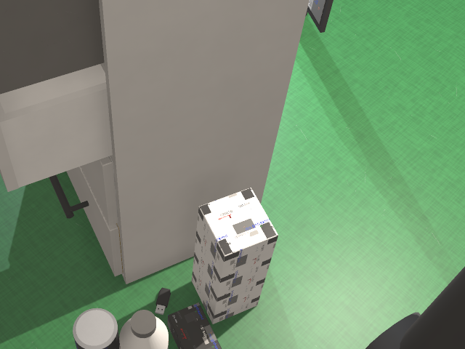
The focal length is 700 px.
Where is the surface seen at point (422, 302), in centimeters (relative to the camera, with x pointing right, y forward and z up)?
(28.3, 103.6, -19.0)

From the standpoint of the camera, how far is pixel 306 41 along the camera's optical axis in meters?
1.316

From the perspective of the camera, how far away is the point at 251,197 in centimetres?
85.9

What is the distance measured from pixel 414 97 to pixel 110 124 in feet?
2.378

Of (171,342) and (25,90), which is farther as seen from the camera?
(171,342)

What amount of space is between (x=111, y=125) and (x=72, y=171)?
13.60 inches

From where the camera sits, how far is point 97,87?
0.673 meters

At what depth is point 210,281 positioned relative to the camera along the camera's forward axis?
91.6 cm

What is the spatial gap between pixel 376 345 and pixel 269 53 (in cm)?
37.7

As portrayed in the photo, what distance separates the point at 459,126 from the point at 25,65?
861 mm

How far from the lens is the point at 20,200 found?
1.070m

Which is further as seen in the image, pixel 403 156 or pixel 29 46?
pixel 403 156

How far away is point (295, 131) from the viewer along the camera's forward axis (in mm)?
1193

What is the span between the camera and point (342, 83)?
4.150 ft

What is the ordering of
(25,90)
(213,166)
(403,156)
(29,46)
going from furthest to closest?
(403,156), (213,166), (25,90), (29,46)

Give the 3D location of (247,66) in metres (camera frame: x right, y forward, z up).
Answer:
(0.016, 0.728, 0.113)

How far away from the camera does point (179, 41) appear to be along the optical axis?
645 mm
